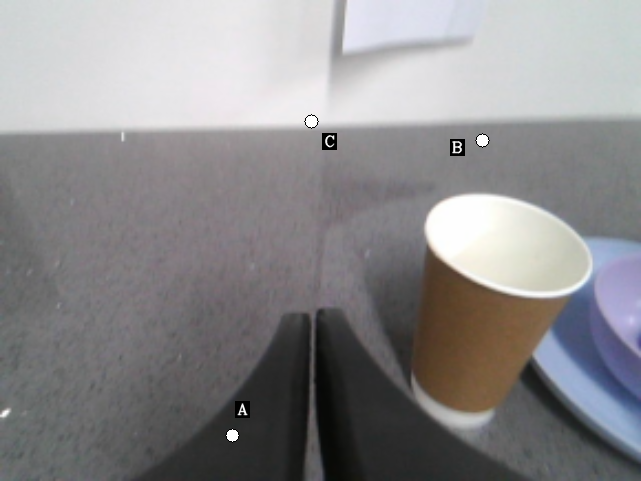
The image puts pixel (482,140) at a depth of 0.633 meters.
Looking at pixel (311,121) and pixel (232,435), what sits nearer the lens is pixel (232,435).
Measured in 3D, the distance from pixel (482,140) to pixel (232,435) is 0.625 meters.
